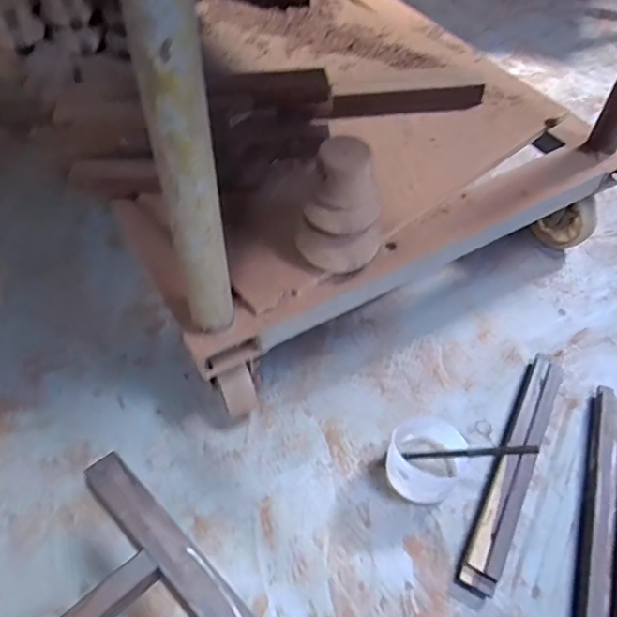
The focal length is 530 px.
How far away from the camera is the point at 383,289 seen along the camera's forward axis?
2.333 ft

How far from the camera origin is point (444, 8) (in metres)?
1.736

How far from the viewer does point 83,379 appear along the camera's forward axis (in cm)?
79.9

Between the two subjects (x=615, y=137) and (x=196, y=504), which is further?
(x=615, y=137)

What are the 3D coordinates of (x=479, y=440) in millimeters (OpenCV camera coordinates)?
(241, 186, 750)

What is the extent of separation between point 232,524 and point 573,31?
1.593 metres

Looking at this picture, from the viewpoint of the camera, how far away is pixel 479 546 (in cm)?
64.8

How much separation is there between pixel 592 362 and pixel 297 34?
80.2 centimetres

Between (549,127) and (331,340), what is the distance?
506 millimetres

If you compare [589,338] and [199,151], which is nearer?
[199,151]

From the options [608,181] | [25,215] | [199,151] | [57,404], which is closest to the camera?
[199,151]

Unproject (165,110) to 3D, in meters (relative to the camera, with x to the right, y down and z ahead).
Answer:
(-0.105, -0.145, 0.390)

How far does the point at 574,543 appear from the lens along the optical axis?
668 millimetres

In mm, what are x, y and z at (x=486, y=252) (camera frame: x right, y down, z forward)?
(325, -102, 974)

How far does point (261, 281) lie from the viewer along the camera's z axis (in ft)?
2.133

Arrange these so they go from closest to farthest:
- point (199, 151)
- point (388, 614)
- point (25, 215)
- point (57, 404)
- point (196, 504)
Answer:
point (199, 151), point (388, 614), point (196, 504), point (57, 404), point (25, 215)

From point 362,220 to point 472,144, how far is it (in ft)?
1.107

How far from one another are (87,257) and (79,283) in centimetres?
5.6

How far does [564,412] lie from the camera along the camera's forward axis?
78.2cm

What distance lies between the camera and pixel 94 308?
2.885 ft

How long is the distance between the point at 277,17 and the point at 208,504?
0.920 metres

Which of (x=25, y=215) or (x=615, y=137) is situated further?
(x=25, y=215)

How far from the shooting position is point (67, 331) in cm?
85.2
